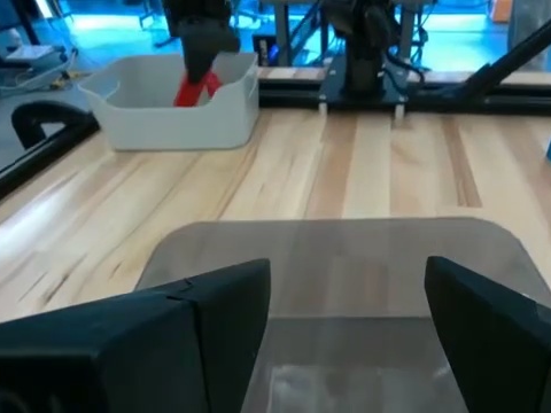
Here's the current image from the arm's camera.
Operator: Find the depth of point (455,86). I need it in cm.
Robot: Maybe 50.0 centimeters.
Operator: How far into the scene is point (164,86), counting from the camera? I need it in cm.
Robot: It's 54.2 centimeters away.
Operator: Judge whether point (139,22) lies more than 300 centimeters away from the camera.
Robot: yes
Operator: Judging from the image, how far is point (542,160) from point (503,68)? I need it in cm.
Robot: approx 14.1 centimeters
